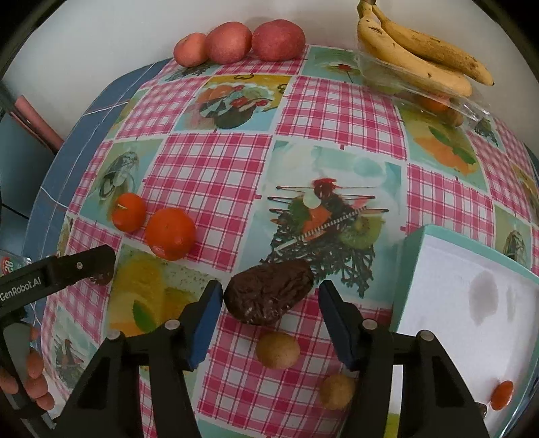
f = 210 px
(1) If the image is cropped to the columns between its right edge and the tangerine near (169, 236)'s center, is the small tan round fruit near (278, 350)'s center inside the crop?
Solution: yes
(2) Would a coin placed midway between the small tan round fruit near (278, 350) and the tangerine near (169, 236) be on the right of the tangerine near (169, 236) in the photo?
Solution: yes
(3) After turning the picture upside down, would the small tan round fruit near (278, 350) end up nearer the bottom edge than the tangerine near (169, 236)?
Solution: no
